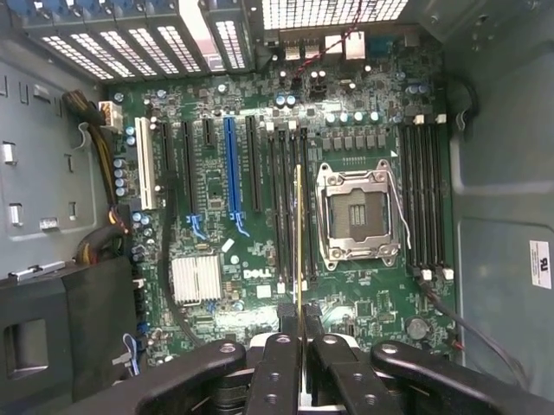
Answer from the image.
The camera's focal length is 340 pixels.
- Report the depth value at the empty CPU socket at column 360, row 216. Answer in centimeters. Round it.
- 33 cm
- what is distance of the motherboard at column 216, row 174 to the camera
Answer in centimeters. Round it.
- 33 cm
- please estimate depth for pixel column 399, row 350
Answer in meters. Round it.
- 0.10 m
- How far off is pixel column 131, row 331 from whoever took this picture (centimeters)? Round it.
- 30 cm
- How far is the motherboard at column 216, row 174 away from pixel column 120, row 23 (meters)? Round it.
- 0.15 m
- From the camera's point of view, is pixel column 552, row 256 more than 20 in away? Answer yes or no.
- No
